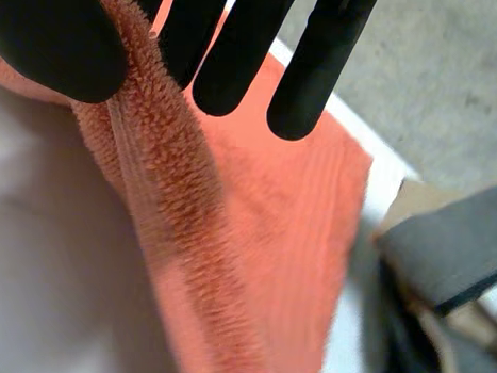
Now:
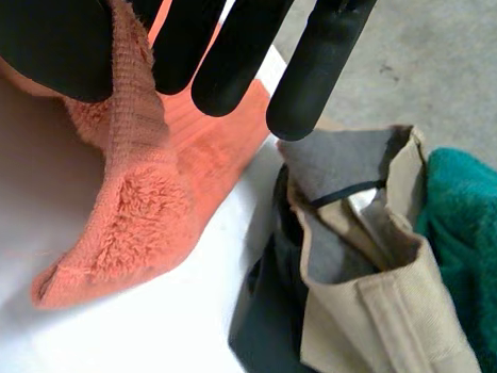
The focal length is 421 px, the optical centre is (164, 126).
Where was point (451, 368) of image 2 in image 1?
out of view
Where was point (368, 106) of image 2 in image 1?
[460, 143]
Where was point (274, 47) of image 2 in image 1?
[337, 97]
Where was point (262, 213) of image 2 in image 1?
[368, 309]
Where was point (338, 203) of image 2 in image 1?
[468, 307]
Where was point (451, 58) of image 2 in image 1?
out of view
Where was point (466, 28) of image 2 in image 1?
out of view
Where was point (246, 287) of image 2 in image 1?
out of view
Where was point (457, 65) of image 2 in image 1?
out of view
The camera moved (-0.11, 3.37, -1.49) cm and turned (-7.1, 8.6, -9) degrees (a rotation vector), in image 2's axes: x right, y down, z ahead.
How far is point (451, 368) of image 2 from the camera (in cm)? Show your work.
In image 1: out of view, so can't triangulate
Estimated depth ≈ 16.0 cm
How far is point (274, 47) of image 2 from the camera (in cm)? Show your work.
In image 1: (337, 97)
Lens distortion: small
Without the rotation = (337, 97) rotated by (7.1, -8.6, 9) degrees = (275, 69)
Disparity in y = 69 - 47 = 22 px
Pixels from centre = 69 - 126 = -57 px
Depth = (focal length · move down - pixels from centre · move ahead) / disparity = (421 · 3.37 - (-57) · (-1.49)) / 22 = (1418.77 - 84.93) / 22 = 1333.84 / 22 = 60.6 cm
